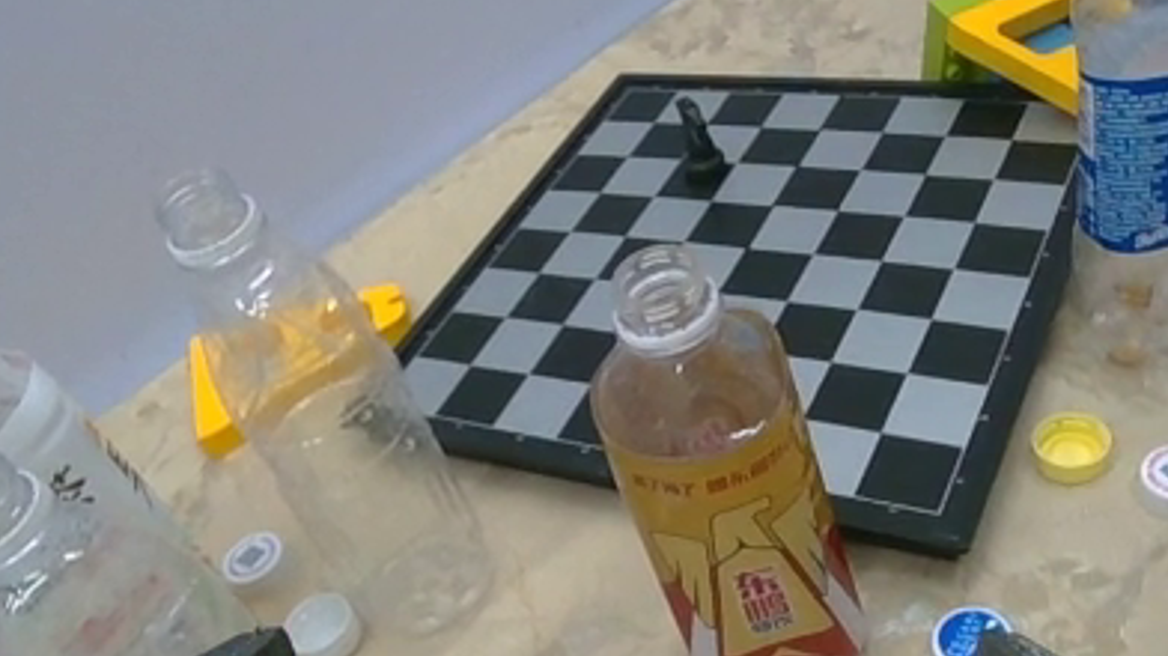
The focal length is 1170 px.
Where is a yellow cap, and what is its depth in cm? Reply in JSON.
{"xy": [1074, 439], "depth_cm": 48.1}
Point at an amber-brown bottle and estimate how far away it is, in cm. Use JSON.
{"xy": [695, 401], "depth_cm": 33.2}
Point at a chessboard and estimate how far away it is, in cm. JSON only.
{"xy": [889, 216], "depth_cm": 58.2}
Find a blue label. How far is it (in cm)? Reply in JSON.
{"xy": [1154, 138], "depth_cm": 42.2}
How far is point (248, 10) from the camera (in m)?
0.666
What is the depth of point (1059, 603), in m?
0.435
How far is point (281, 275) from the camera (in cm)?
39.0
